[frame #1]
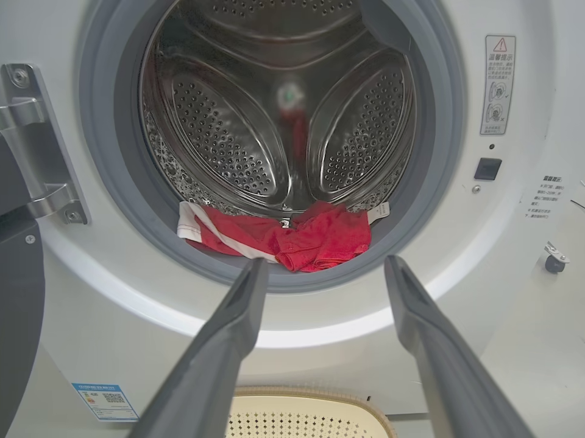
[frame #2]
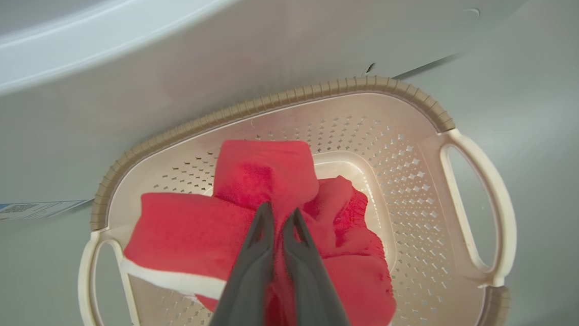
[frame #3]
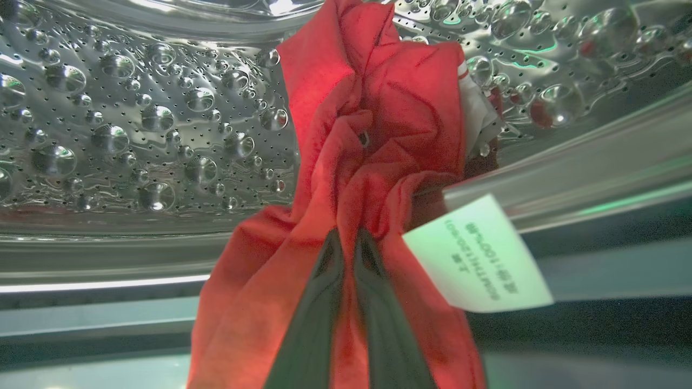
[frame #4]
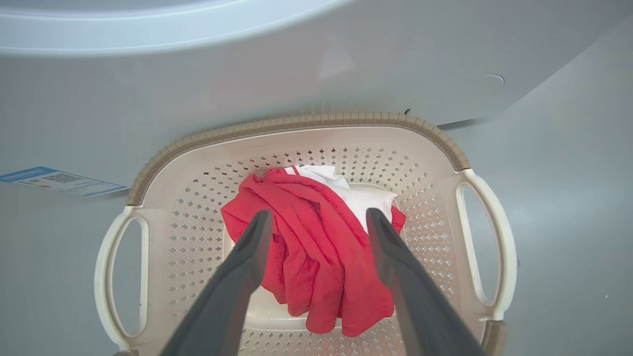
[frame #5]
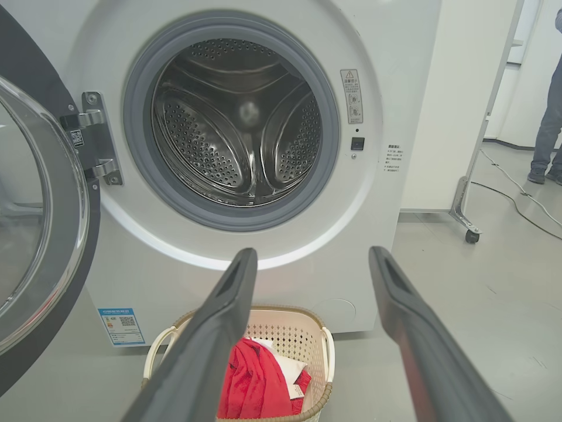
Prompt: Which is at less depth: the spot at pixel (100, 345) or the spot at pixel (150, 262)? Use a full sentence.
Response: From the camera's viewpoint, the closer of the spot at pixel (100, 345) and the spot at pixel (150, 262) is the spot at pixel (150, 262).

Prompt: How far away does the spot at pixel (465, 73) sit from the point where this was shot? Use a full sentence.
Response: The estimated depth of the spot at pixel (465, 73) from the camera is 39.0 inches.

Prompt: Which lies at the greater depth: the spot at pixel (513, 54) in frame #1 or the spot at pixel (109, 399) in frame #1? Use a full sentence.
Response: Ranking the spot at pixel (513, 54) in frame #1 and the spot at pixel (109, 399) in frame #1 by depth, the farther comes out as the spot at pixel (109, 399) in frame #1.

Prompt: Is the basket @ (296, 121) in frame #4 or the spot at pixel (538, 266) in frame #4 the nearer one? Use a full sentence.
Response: Out of the basket @ (296, 121) in frame #4 and the spot at pixel (538, 266) in frame #4, closest to the camera is the basket @ (296, 121) in frame #4.

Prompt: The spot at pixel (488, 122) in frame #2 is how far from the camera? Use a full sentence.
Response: The distance from the camera to the spot at pixel (488, 122) in frame #2 is 14.4 inches.

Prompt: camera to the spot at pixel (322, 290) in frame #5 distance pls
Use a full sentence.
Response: The distance between the lens and the spot at pixel (322, 290) in frame #5 is 24.1 inches.

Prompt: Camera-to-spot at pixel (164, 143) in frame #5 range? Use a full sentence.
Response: The spot at pixel (164, 143) in frame #5 is at a depth of 20.7 inches.

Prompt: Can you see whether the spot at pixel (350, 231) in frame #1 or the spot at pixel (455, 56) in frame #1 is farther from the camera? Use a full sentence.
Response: In terms of distance to the camera, between the spot at pixel (350, 231) in frame #1 and the spot at pixel (455, 56) in frame #1 the larger belongs to the spot at pixel (350, 231) in frame #1.

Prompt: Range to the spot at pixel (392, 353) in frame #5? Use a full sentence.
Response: The camera sees the spot at pixel (392, 353) in frame #5 at a depth of 27.9 inches.

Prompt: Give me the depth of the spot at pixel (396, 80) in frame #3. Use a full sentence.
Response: The camera's distance to the spot at pixel (396, 80) in frame #3 comes out to 6.0 inches.

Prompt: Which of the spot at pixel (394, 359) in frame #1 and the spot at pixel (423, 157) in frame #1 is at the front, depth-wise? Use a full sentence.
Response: Measured from the camera, the closer of the spot at pixel (394, 359) in frame #1 and the spot at pixel (423, 157) in frame #1 is the spot at pixel (423, 157) in frame #1.

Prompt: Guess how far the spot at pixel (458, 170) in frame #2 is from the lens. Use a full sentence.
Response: Relative to the camera, the spot at pixel (458, 170) in frame #2 sits at a depth of 13.6 inches.

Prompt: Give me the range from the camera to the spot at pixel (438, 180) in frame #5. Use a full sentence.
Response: In camera coordinates, the spot at pixel (438, 180) in frame #5 has a depth of 46.6 inches.

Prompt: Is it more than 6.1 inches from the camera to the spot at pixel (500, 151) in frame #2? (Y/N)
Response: Y

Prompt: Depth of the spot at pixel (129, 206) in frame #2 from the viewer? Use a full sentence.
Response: As far as I can tell, the spot at pixel (129, 206) in frame #2 is 8.0 inches from the camera.

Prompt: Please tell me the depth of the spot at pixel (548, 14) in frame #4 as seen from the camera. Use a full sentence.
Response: The depth of the spot at pixel (548, 14) in frame #4 is 6.5 inches.

